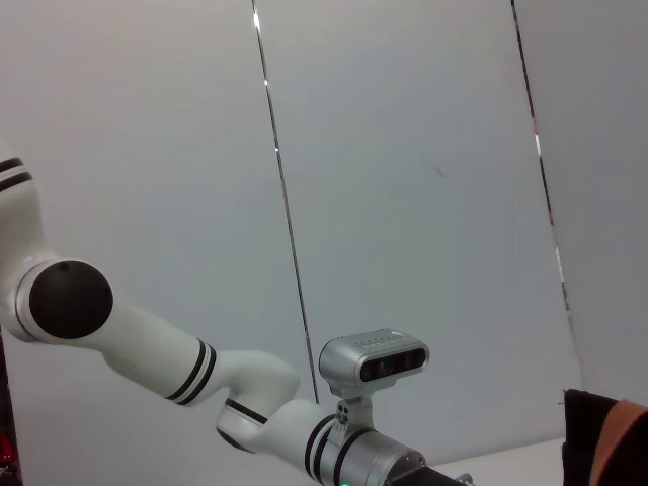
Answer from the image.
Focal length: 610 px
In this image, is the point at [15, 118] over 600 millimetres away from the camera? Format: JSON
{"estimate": true}
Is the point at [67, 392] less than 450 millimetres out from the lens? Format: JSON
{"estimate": false}
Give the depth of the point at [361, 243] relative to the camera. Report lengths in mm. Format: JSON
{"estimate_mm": 915}
